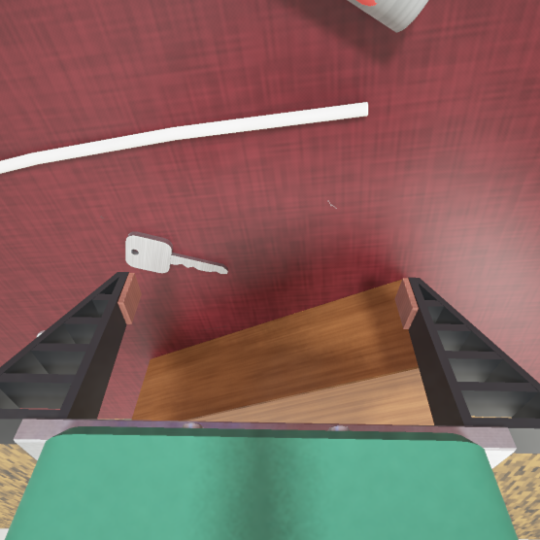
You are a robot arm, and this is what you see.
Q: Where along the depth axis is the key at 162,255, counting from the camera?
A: about 196 millimeters
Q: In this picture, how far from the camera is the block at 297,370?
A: about 199 millimeters
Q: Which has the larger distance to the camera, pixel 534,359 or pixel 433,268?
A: pixel 534,359
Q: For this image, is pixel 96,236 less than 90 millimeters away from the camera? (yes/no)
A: no
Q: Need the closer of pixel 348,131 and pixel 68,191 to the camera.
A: pixel 348,131
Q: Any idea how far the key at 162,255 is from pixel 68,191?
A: about 52 millimeters
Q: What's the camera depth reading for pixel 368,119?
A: about 145 millimeters
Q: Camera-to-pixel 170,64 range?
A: about 135 millimeters
